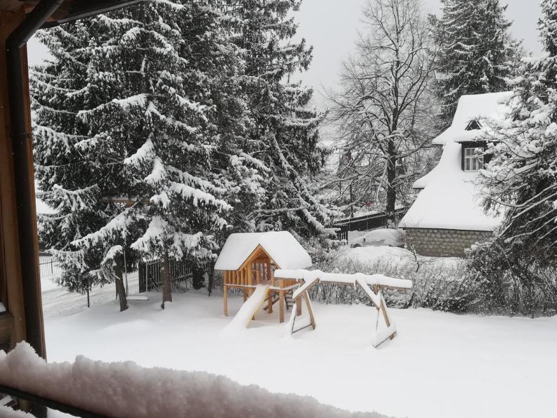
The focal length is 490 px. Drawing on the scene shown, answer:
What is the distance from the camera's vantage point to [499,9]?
77.5 ft

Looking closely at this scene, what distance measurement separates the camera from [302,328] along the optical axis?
964 centimetres

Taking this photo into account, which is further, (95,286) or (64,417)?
(95,286)

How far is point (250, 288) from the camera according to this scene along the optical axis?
10816 mm

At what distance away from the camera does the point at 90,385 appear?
1.23 meters

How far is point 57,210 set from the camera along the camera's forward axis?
11331mm

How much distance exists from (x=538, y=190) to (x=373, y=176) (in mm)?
11369

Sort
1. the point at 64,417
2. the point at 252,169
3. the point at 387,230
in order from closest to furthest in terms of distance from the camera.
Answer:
the point at 64,417, the point at 252,169, the point at 387,230

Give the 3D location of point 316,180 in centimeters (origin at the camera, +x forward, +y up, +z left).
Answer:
(1648, 94, -129)

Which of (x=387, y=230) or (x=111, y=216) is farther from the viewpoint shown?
(x=387, y=230)

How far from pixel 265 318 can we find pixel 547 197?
6.75 metres

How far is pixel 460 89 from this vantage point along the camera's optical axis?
23485mm

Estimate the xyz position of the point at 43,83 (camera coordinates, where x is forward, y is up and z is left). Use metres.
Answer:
(11.39, 2.76, 5.21)

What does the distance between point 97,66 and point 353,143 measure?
42.0ft

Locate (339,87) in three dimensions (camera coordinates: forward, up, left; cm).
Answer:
(2285, 565, -288)

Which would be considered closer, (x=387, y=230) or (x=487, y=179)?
(x=487, y=179)

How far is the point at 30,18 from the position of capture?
11.9 feet

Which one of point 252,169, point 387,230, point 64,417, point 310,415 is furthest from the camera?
point 387,230

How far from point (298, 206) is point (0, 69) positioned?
38.5 ft

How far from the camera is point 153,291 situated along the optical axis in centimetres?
1445

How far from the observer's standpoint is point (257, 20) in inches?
620

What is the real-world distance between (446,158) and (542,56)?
343 inches

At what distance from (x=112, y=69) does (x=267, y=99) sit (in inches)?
207
